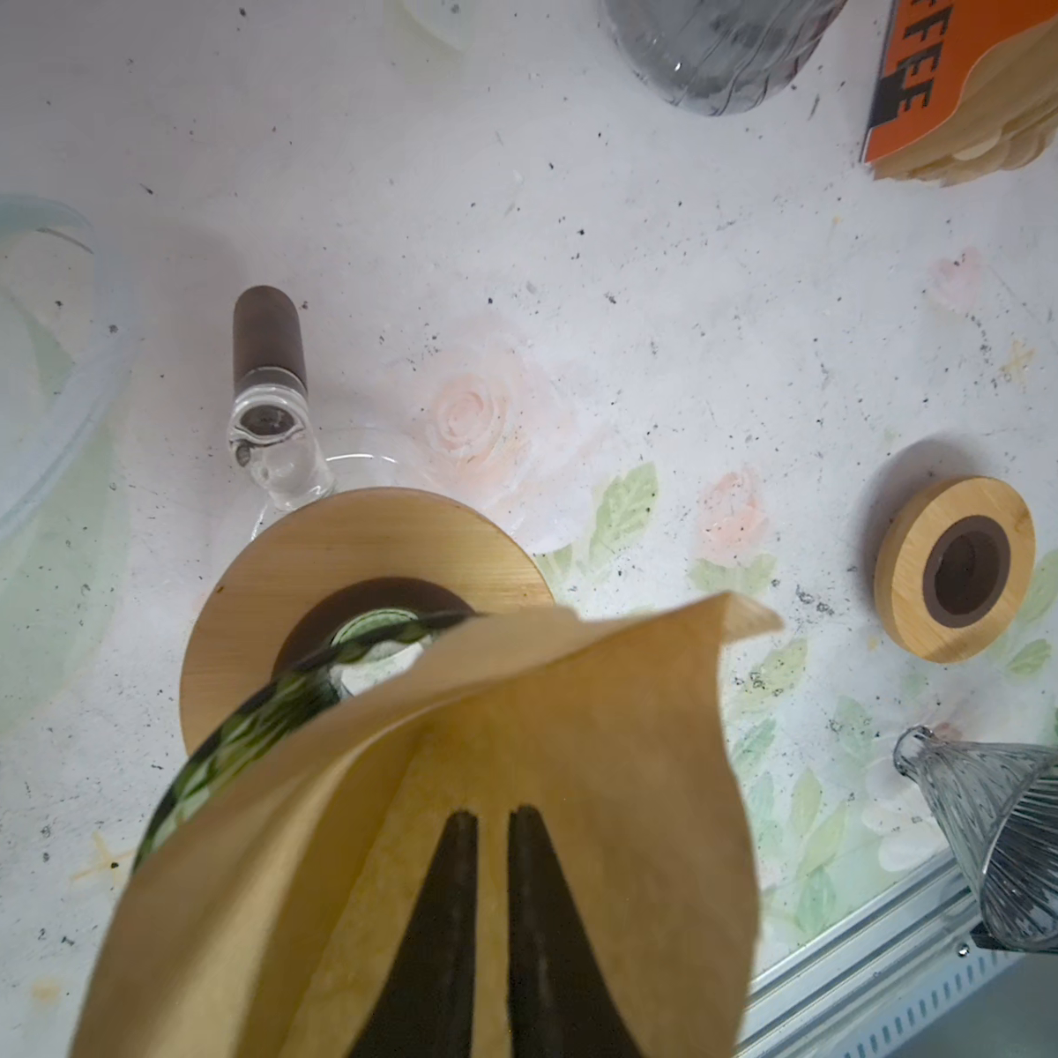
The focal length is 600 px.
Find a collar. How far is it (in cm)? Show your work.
Position in the image: (312, 557)
Endpoints: (184, 654), (496, 527)
Size in pixels = sqrt((496 - 184)^2 + (654 - 527)^2) = 337 px
Actual size ≈ 8.1 cm
Depth = focal length * actual size / size in pixels = 600 * 8.1 / 337 = 14.4 cm
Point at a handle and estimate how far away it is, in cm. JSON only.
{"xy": [264, 332], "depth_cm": 18.2}
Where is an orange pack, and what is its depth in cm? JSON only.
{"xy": [956, 63], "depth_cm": 25.7}
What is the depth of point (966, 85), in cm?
25.4
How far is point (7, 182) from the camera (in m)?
0.216
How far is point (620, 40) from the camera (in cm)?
25.3
